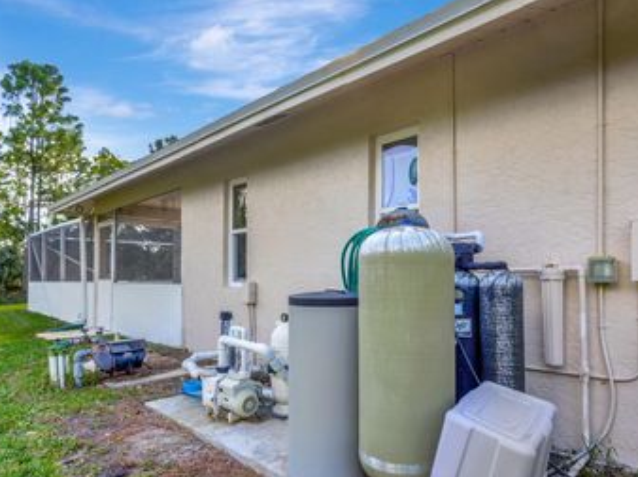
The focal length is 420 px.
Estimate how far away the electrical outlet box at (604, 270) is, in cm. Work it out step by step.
Endpoints: (586, 270), (617, 270)
Physical size ≈ 18.6 cm
Size in the image = 617 − 586 = 31 px
Depth = focal length × physical size ÷ size in the image = 420 × 18.6 ÷ 31 = 252.0 cm
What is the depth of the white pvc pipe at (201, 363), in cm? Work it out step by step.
Endpoints: (182, 360), (217, 360)
Physical size ≈ 32.8 cm
Size in the image = 217 − 182 = 35 px
Depth = focal length × physical size ÷ size in the image = 420 × 32.8 ÷ 35 = 393.6 cm
